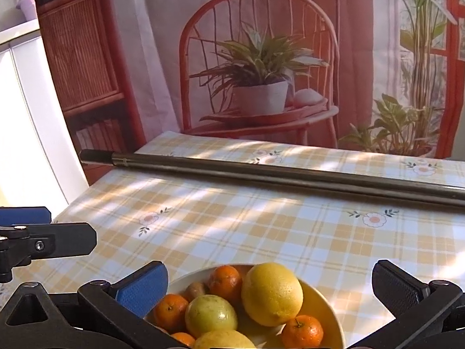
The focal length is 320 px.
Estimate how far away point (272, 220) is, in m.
0.42
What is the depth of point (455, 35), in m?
0.80
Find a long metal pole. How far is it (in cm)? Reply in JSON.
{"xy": [348, 185], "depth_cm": 44.1}
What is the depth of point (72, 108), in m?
0.67
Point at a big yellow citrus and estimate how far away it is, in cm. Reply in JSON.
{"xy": [272, 293], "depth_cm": 25.9}
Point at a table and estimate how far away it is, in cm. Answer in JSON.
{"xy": [285, 227], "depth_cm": 40.7}
